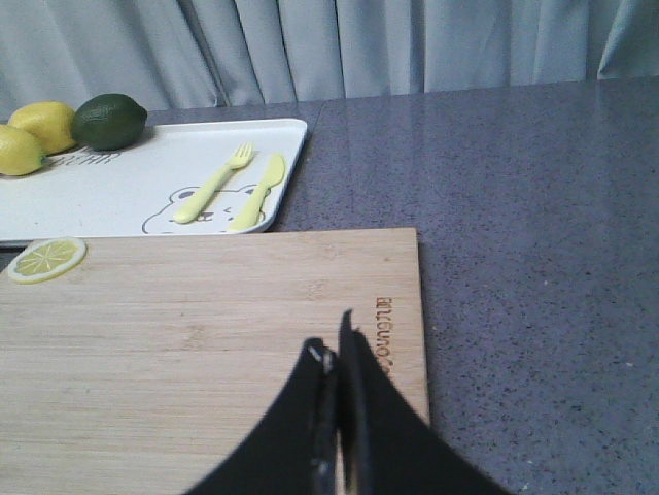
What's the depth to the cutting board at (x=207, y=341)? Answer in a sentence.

The cutting board at (x=207, y=341) appears at a camera distance of 12.5 inches.

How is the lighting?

Soft and fairly even

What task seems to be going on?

The gripper seems to be reaching over a wooden board, perhaps to handle the items on the table, but the exact task isn't clear.

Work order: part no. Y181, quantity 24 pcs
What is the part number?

The part number is Y181.

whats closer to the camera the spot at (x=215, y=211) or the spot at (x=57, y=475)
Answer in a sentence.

Depth-wise, of the spot at (x=215, y=211) and the spot at (x=57, y=475), the nearer is the spot at (x=57, y=475).

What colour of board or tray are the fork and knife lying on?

White

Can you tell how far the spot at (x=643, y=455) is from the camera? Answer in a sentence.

From where the picture was taken, the spot at (x=643, y=455) is about 9.6 inches away.

